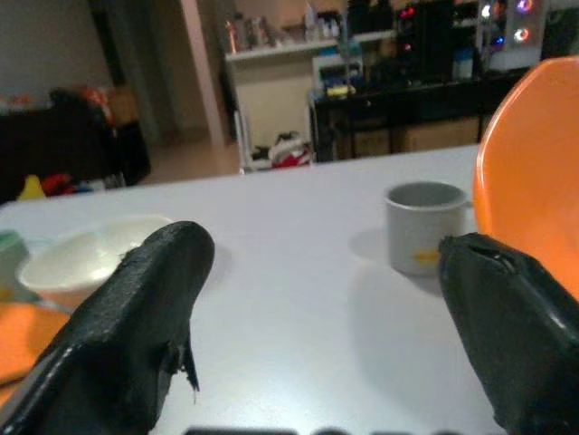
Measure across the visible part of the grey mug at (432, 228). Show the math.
True size ≈ 7.3 cm
Edge pixels: (386, 228), (464, 228)
Apparent size = 464 - 386 = 78 px
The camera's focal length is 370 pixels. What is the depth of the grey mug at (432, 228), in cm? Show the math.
Distance = focal length × true size / apparent size = 370 × 7.3 / 78 = 34.6 cm
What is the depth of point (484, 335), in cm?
7.9
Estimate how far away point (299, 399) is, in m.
0.26
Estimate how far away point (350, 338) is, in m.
0.31
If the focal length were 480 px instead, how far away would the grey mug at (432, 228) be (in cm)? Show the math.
Distance = focal length × true size / apparent size = 480 × 7.3 / 78 = 44.9 cm
